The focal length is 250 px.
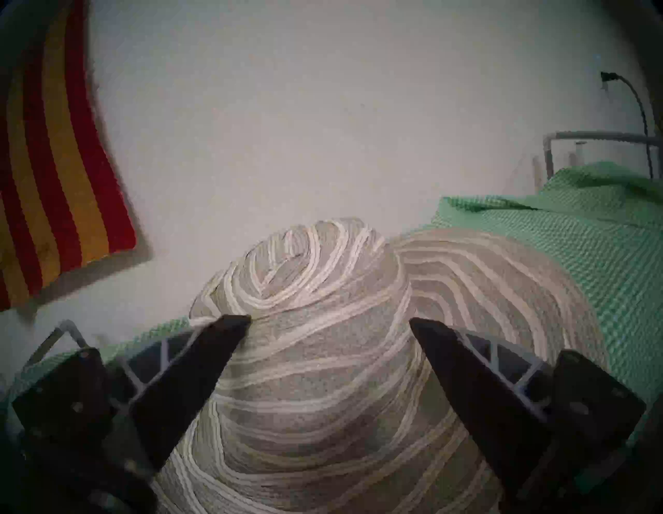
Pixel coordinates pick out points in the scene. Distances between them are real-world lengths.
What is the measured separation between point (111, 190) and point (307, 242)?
318 mm

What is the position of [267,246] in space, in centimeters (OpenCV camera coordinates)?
(-4.6, -0.7, 18.8)

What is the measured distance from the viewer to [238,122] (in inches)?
12.69

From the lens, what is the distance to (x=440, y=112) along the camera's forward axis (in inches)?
14.87

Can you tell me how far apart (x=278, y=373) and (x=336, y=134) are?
1.093 feet

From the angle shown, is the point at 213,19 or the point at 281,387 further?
the point at 213,19

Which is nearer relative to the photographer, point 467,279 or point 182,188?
point 467,279

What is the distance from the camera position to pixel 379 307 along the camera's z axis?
132 millimetres

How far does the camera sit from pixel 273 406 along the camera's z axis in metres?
0.116

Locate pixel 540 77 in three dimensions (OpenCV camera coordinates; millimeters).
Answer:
(429, -363, 398)

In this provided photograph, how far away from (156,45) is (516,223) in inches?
20.29

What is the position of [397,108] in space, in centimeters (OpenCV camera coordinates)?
(10.3, -22.2, 36.3)

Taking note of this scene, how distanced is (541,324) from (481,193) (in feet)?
1.210

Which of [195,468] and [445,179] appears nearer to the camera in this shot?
[195,468]

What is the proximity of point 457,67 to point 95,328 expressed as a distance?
28.55 inches

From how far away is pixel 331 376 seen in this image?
118 millimetres

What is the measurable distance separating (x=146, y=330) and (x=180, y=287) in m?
0.094

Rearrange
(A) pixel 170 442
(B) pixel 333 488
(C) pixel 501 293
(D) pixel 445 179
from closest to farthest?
(A) pixel 170 442
(B) pixel 333 488
(C) pixel 501 293
(D) pixel 445 179

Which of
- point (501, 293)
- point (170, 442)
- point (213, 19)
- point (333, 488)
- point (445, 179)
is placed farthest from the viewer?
point (445, 179)

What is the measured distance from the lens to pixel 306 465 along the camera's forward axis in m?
0.117

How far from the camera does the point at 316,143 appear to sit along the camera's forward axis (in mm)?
352

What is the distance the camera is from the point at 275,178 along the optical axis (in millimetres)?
352

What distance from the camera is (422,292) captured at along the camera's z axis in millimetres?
216
